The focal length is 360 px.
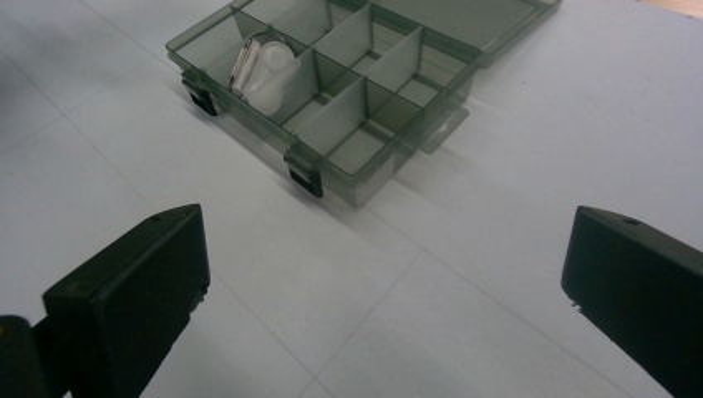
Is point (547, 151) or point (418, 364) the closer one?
point (418, 364)

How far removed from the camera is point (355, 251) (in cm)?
21.8

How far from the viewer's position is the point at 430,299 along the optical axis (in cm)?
20.0

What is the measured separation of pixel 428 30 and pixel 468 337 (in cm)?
20.3

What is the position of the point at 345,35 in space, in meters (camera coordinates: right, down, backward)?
(-0.004, -0.123, -0.271)

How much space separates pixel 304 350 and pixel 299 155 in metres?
0.110

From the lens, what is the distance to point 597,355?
0.179 meters

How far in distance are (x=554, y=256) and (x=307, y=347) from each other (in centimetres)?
14.8

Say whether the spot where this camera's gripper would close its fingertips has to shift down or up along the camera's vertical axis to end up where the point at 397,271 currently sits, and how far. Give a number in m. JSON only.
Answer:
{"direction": "down", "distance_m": 0.036}

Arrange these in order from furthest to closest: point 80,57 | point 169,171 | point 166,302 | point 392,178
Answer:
point 80,57 → point 169,171 → point 392,178 → point 166,302

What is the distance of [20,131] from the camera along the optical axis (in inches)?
11.77

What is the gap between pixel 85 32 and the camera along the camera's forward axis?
36.4 centimetres

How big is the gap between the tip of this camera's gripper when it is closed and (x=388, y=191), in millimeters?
126

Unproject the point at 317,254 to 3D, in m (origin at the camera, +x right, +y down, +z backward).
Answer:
(-0.020, 0.034, -0.219)

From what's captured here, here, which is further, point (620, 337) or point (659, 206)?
point (659, 206)

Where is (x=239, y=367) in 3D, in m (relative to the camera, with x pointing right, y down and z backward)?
(-0.059, 0.090, -0.191)

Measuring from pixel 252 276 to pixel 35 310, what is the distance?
0.135m

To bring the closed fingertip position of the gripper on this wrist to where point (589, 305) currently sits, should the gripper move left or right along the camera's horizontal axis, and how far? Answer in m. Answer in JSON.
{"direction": "right", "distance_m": 0.047}

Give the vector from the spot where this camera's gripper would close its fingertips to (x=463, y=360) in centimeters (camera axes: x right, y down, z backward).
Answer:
(4.9, 7.6, -7.1)

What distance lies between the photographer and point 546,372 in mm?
177

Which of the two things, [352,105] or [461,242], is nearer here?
[461,242]

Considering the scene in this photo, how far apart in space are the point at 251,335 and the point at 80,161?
7.93 inches

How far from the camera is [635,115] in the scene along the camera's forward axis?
9.86 inches

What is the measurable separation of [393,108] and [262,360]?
0.169m

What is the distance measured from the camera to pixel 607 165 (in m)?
0.233

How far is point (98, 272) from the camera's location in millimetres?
60

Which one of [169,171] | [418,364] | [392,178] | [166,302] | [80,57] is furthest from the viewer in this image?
[80,57]
